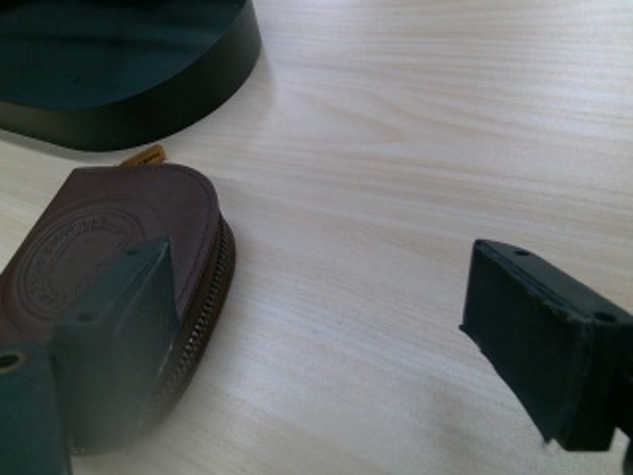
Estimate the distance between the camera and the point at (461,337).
roughly 146 millimeters
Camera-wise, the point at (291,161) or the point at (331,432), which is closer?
the point at (331,432)
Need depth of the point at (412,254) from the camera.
roughly 165 millimeters
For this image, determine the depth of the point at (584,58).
roughly 212 millimeters
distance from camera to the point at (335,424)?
roughly 135 millimeters
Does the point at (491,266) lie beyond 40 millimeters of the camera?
yes
